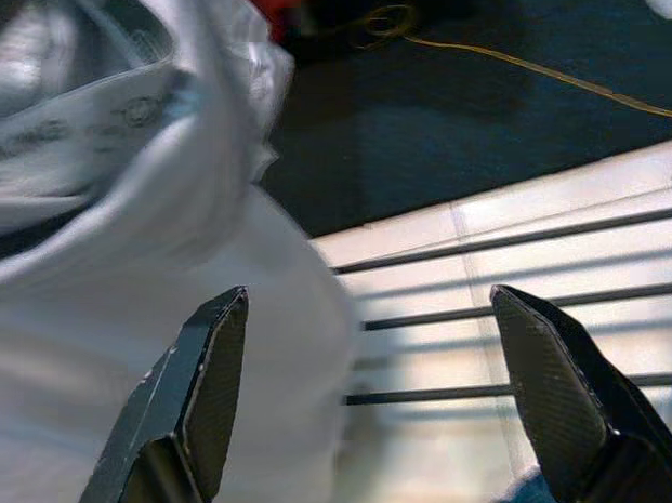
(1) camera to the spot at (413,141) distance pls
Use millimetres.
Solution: Close to 960 mm.
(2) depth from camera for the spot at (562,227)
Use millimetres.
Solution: The camera is 740 mm from the spot at (562,227).
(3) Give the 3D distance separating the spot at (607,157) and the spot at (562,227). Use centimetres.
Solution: 18 cm or so.
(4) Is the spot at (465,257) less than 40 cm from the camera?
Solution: No
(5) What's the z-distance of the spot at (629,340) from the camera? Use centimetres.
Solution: It's about 62 cm away.
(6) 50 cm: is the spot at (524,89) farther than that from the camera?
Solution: Yes
